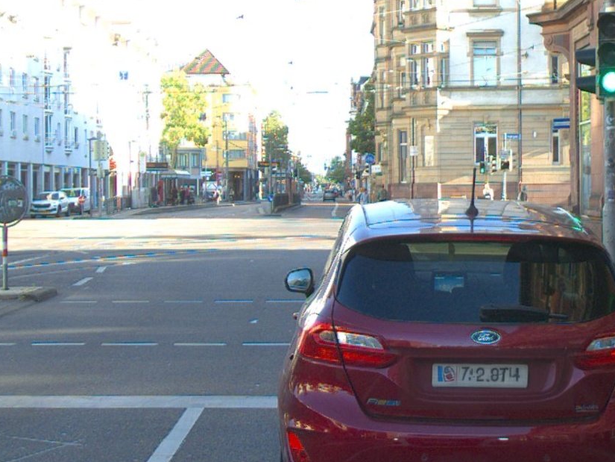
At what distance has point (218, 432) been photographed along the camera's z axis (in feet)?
25.5

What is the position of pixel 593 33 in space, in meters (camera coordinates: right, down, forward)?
(4.87, -3.19, 20.09)

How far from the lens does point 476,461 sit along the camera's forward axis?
4.52 meters

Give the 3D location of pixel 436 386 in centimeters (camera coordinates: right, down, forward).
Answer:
(50, 57, 461)

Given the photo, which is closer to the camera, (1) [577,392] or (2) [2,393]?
(1) [577,392]

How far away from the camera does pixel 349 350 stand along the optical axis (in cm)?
476

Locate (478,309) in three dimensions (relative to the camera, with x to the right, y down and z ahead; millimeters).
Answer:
(666, 290, 4658)

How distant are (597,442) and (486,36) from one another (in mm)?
58597

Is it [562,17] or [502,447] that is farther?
[562,17]

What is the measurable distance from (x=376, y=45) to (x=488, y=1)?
18.3 m

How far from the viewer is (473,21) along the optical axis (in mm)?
61753

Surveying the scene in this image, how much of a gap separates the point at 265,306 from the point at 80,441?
8.28 metres

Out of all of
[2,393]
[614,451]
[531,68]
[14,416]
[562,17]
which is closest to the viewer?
[614,451]

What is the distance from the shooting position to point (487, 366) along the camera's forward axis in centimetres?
459

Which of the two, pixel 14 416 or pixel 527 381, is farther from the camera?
pixel 14 416

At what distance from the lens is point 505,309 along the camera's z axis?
4616 millimetres

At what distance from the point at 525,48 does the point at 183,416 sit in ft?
181

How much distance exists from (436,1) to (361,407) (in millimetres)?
58246

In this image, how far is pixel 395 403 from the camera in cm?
465

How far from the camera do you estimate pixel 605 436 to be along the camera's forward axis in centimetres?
457

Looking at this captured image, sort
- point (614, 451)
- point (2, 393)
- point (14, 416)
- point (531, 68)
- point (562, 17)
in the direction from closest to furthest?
point (614, 451) → point (14, 416) → point (2, 393) → point (562, 17) → point (531, 68)

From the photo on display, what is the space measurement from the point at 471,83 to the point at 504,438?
58.4 meters

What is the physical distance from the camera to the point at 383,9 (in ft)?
254
